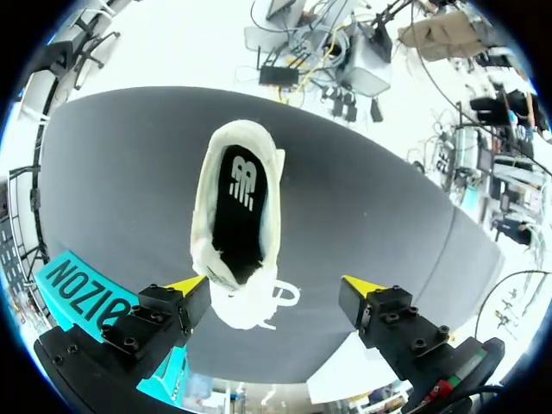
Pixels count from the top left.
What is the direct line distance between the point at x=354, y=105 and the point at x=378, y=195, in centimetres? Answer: 79.3 centimetres
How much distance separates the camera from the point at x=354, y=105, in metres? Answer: 0.789 metres
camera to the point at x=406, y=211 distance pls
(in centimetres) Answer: 27.9 centimetres
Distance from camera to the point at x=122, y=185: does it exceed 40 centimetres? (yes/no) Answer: no
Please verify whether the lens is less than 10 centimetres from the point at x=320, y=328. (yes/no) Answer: no
